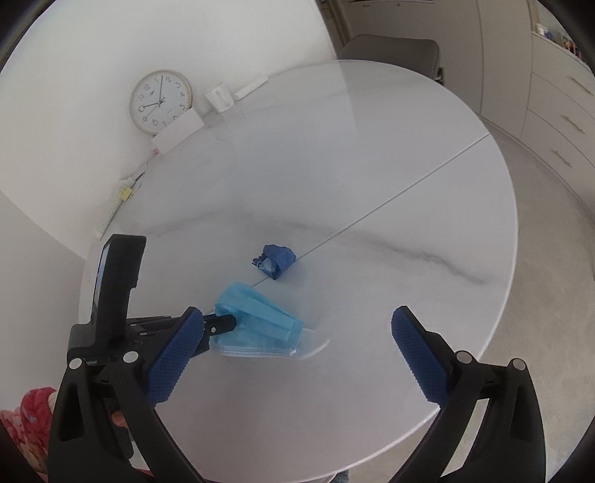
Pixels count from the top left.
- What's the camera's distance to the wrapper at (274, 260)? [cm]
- About 26.3 cm.
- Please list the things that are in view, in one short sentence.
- In view are a white marbled table, a clock, a crumpled blue item, a light blue item with clear plastic, a grey chair, white drawers and a black gripper.
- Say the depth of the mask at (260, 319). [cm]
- About 22.9 cm.
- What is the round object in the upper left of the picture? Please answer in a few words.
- A round analogue clock
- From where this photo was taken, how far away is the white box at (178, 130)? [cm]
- About 65.4 cm.
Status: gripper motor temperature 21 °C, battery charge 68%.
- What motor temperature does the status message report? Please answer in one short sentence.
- The reported gripper motor temperature is 21 °C.
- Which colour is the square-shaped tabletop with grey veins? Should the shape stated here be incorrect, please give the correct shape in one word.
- Round
